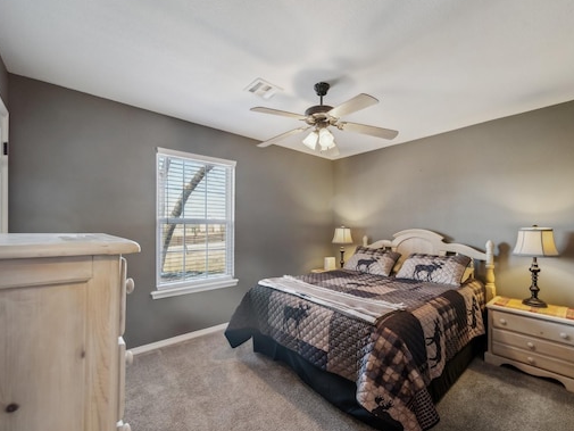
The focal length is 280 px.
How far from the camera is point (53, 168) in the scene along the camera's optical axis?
2496 millimetres

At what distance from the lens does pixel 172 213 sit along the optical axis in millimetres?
3155

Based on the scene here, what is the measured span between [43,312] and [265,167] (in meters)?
3.29

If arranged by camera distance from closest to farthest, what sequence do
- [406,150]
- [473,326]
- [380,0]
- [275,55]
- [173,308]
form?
[380,0] < [275,55] < [473,326] < [173,308] < [406,150]

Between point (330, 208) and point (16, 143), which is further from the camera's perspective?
point (330, 208)

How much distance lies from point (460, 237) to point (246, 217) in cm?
262

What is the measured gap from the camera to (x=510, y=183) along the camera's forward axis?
2.73 metres

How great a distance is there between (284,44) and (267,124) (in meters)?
1.40

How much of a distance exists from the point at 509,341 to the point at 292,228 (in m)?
2.78

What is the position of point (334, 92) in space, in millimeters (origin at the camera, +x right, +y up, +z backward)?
(429, 1067, -2437)

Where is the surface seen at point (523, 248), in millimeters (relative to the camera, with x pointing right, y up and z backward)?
(2095, -294, -2302)

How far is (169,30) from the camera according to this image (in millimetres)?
1775

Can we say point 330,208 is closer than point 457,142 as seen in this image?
No

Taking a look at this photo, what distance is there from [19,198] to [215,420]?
2.28 meters

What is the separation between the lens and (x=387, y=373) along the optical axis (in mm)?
1541

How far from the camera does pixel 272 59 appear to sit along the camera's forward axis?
200cm

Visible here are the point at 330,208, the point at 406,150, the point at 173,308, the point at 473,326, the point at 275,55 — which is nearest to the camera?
the point at 275,55

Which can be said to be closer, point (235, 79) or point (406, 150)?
point (235, 79)

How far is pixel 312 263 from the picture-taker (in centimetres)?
437

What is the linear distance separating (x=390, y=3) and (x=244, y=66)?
41.7 inches

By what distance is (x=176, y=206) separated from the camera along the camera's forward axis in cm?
318

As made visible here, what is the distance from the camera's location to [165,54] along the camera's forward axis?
79.0 inches

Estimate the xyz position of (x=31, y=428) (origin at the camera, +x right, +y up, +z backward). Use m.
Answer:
(-0.60, -0.50, -0.67)
